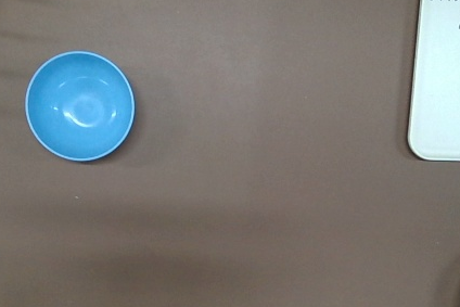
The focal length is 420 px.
The width across the blue bowl works out to 5 inches.
The blue bowl is at a depth of 22 inches.
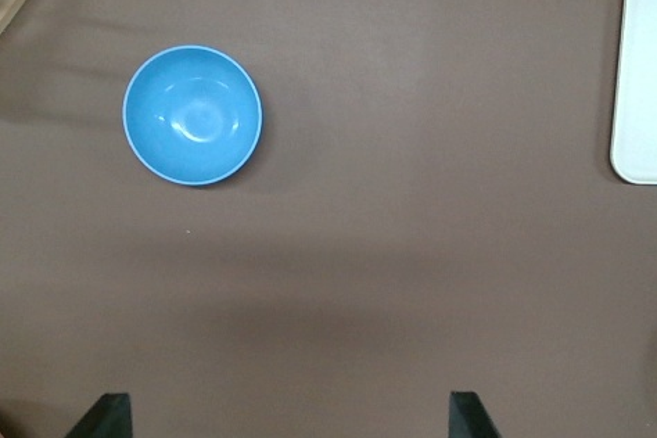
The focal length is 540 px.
The blue bowl is at a depth of 22 inches.
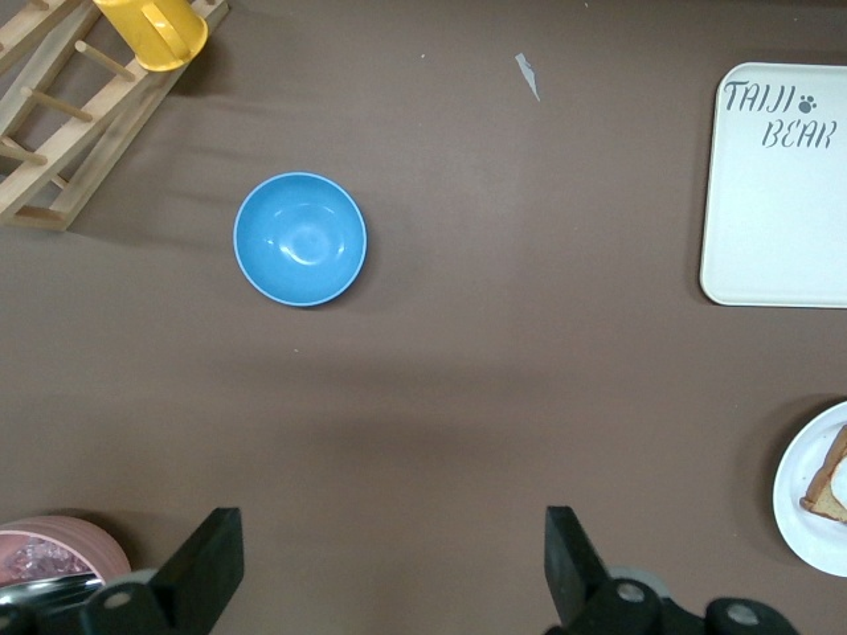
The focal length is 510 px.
The blue bowl is at a depth of 22 inches.
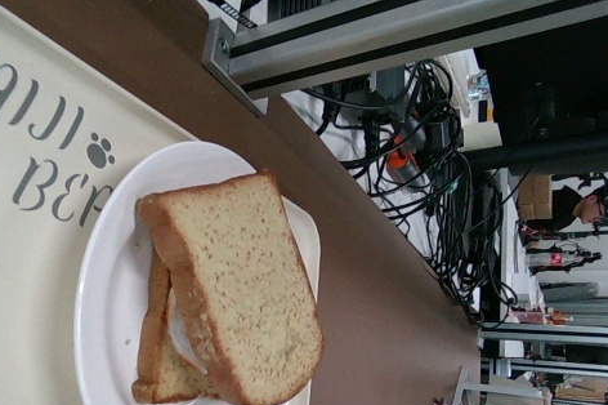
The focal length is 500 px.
The slice at (222,235) is at a depth of 11 inches.
